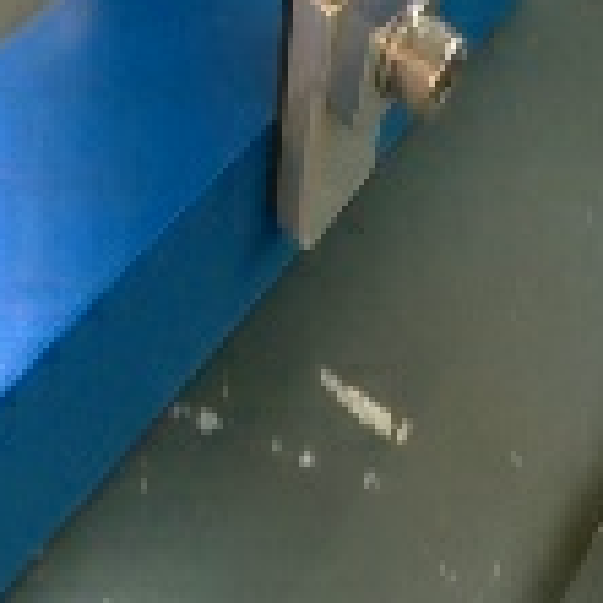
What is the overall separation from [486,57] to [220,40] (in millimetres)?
91

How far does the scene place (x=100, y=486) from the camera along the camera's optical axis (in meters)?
0.138

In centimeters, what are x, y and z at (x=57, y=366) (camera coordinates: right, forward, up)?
(-3.0, 10.2, -0.6)

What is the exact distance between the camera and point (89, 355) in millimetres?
107

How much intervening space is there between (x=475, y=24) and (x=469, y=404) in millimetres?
65

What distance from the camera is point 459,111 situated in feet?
0.625

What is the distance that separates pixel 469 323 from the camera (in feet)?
0.543

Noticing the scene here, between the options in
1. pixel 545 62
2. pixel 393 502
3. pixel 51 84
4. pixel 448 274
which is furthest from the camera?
pixel 545 62

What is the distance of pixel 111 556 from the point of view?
13.3cm

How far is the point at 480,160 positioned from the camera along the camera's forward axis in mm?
185

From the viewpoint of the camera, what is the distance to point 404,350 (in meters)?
0.160

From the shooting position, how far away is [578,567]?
0.135 meters

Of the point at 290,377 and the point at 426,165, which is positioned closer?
the point at 290,377

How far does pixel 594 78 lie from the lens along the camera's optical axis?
0.202 metres

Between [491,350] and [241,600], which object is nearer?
[241,600]

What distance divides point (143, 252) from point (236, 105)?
0.024 meters

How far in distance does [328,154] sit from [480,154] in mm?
70

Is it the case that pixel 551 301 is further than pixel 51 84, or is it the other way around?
pixel 551 301

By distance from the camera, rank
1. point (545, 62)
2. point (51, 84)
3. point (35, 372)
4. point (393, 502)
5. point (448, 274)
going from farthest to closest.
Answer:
point (545, 62) > point (448, 274) > point (393, 502) > point (51, 84) > point (35, 372)

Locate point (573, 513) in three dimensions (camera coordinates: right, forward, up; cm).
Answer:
(4.5, 15.1, -2.7)

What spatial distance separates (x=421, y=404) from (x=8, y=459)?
79mm

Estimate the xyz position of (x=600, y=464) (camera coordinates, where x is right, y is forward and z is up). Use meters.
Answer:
(0.051, 0.156, -0.021)

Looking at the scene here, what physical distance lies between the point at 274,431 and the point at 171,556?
0.025 meters
